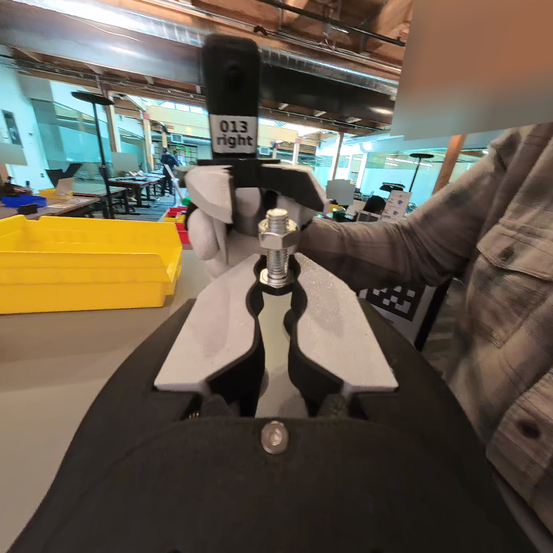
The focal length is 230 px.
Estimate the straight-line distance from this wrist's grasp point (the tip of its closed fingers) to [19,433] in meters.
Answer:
0.28

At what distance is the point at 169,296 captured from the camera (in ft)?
1.43

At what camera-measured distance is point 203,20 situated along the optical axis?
2778mm

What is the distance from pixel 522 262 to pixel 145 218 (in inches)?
224.76

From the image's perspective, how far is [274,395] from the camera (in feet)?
0.88

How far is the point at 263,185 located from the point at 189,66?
4.45 metres

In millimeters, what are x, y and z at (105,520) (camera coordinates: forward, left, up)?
(39, 29, -41)

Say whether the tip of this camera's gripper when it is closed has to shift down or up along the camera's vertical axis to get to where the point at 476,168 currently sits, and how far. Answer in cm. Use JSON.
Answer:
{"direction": "up", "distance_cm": 12.6}

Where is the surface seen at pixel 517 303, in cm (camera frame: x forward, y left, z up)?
(21.9, -22.7, -2.5)

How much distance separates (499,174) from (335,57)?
4241mm

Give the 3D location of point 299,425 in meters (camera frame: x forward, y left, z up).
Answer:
(0.051, -0.005, -0.033)

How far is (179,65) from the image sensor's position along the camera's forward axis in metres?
3.27

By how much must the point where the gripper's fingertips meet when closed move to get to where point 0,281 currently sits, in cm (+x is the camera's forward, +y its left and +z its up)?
(16.8, 37.0, -1.8)

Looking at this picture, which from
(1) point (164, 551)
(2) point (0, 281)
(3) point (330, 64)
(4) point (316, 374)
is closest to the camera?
(1) point (164, 551)

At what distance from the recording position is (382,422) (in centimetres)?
5.5

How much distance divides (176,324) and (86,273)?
0.35 m

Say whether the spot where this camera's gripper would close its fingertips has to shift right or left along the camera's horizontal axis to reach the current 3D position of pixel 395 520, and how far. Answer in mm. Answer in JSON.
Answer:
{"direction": "right", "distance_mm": 20}

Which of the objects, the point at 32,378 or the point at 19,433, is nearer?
the point at 19,433

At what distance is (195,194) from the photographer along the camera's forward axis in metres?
0.12

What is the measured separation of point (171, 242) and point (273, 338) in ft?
1.12

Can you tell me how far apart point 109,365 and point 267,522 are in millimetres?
322

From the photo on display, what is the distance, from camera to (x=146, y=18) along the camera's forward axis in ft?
8.44

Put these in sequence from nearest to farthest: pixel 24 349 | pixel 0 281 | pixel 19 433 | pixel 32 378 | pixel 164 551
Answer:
pixel 164 551 → pixel 19 433 → pixel 32 378 → pixel 24 349 → pixel 0 281

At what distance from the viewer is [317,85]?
3.72 m

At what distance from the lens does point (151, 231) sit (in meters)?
0.52

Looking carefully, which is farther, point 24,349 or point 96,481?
point 24,349

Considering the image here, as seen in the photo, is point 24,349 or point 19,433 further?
point 24,349
